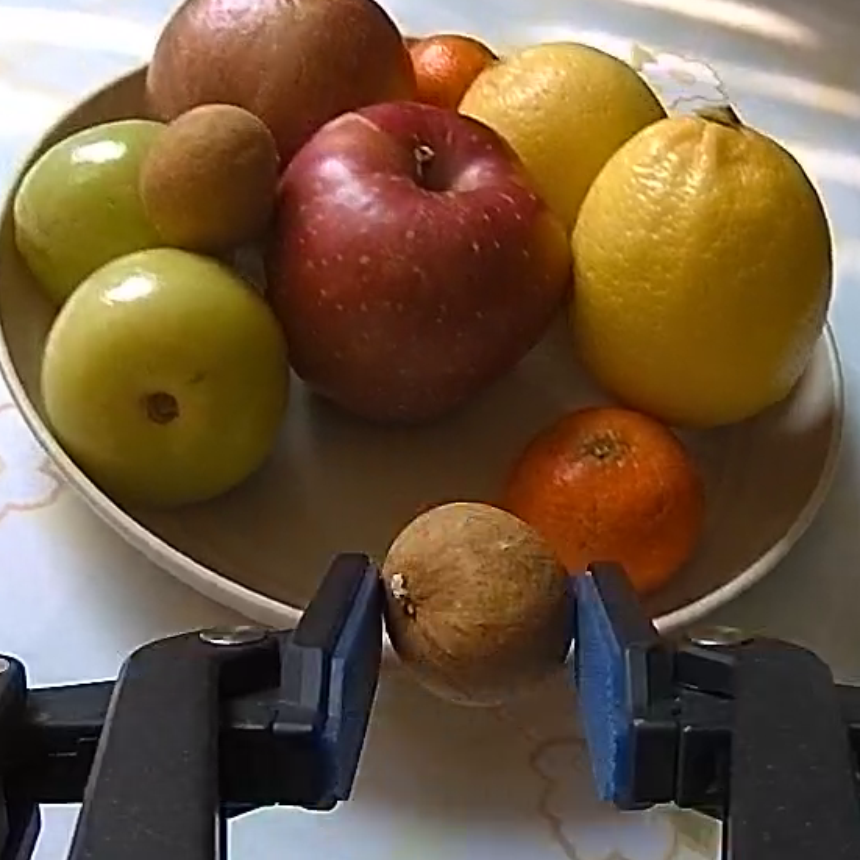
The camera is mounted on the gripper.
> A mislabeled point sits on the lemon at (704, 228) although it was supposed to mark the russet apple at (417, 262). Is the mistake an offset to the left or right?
Right.
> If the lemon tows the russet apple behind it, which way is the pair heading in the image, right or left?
Right.
